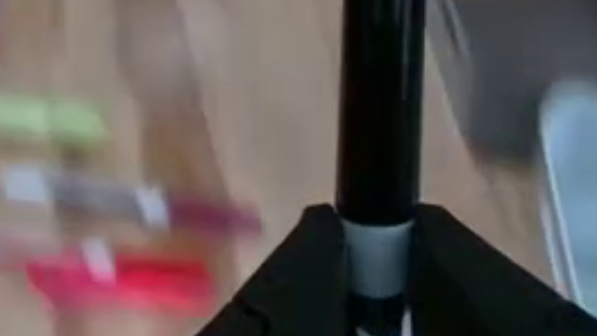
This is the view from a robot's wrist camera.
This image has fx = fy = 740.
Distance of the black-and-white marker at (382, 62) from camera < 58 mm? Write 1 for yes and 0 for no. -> 0
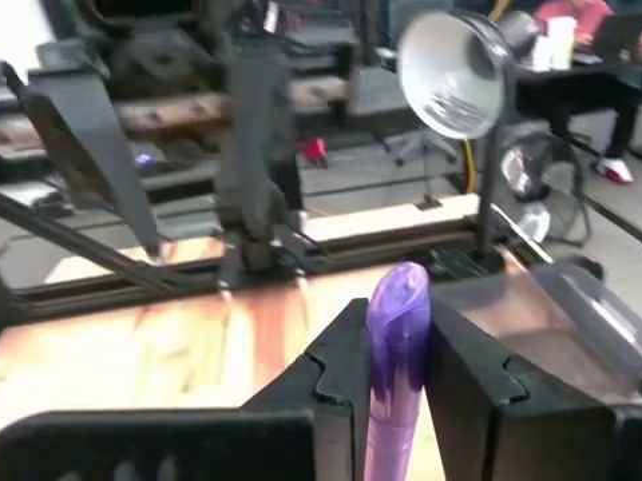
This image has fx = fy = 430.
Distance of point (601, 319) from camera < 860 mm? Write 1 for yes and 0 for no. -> 1
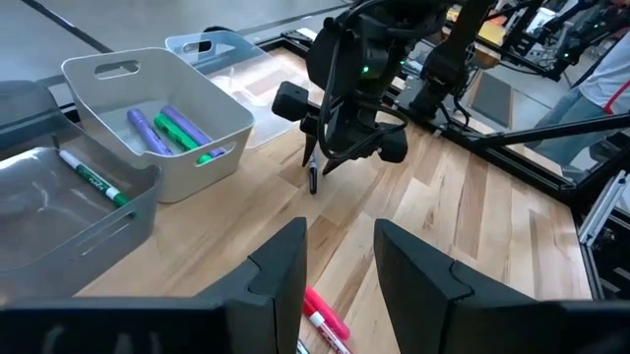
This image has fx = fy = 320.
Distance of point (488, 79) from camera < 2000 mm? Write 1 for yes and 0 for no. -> 0
